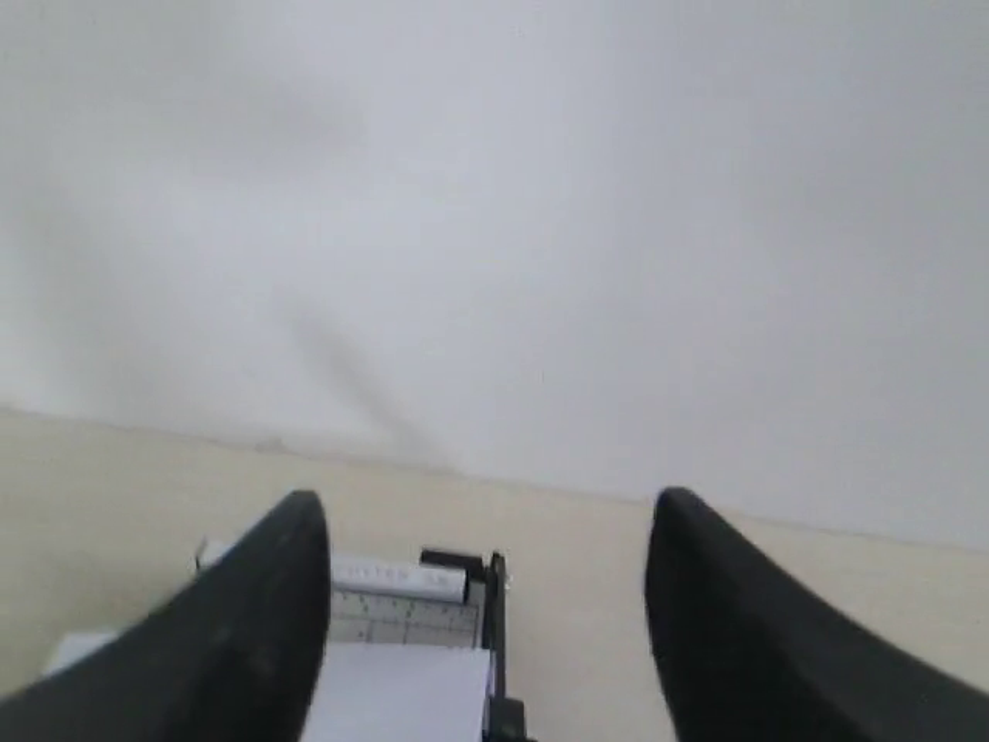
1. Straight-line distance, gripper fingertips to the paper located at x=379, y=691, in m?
Approximately 0.324 m.
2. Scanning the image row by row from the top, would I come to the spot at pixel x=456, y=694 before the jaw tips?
No.
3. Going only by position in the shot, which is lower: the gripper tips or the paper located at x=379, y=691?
The paper located at x=379, y=691.
